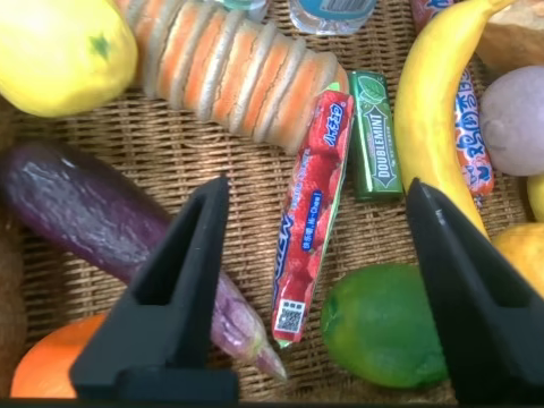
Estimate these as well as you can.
Let me know the depth of pixel <298, 142>.
1) 0.218 metres
2) 0.448 metres
1)

how far away is the Hi-Chew stick at <312, 215> from pixel <132, 263>
1) 0.169 metres
2) 0.309 metres
3) 0.092 metres
3)

What distance separates the Hi-Chew stick at <312, 215> from the camera?
1) 0.197 metres
2) 0.333 metres
3) 0.117 metres
4) 0.561 metres
1)

Could you figure out which of pixel <132, 263> and pixel <534, 144> is farther away?
1) pixel <534, 144>
2) pixel <132, 263>
1)

